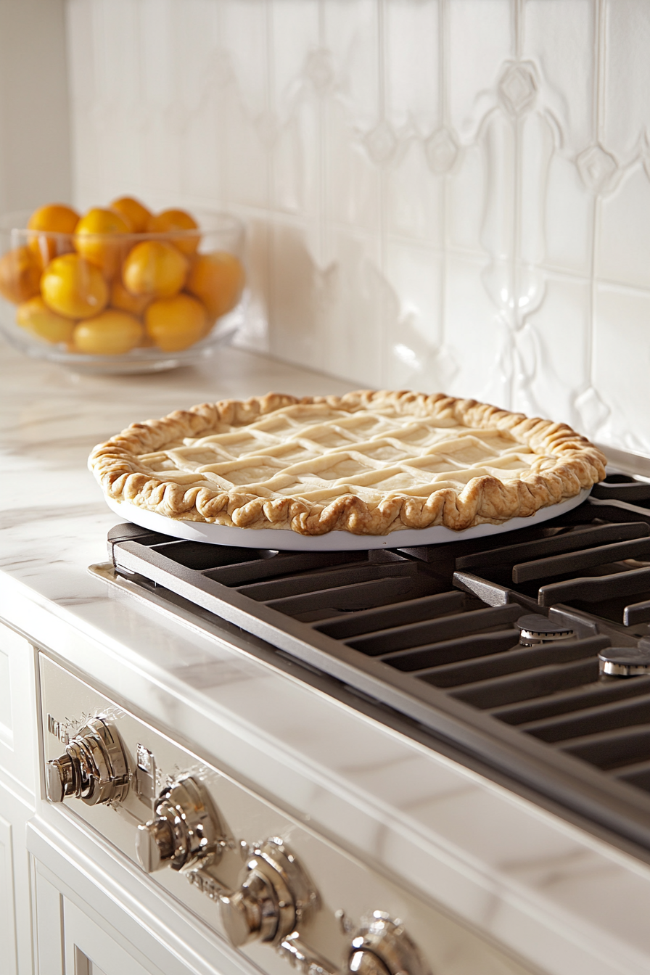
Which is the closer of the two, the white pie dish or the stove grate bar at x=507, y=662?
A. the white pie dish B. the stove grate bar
B. the stove grate bar
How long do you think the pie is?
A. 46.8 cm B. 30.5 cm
B. 30.5 cm
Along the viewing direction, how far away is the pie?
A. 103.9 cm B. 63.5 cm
A. 103.9 cm
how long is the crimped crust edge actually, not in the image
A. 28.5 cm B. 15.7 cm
A. 28.5 cm
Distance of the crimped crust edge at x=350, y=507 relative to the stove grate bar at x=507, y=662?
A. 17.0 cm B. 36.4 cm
A. 17.0 cm
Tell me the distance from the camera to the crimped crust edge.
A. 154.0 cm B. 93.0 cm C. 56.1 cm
B. 93.0 cm
